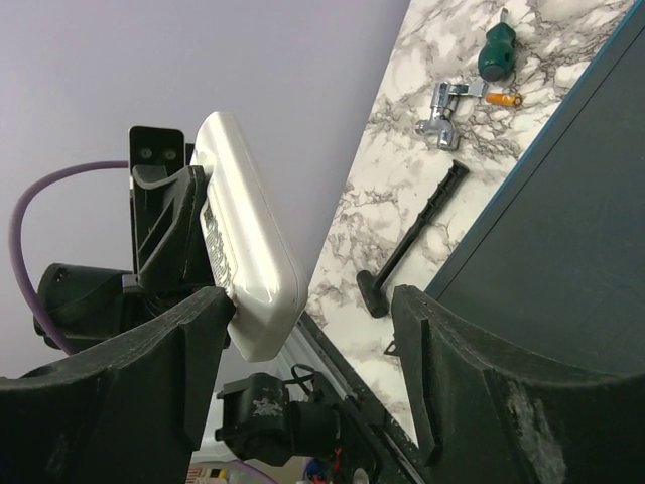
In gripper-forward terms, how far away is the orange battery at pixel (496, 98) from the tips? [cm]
Approximately 28.9 cm.
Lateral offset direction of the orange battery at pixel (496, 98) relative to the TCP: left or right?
Right, that's it.
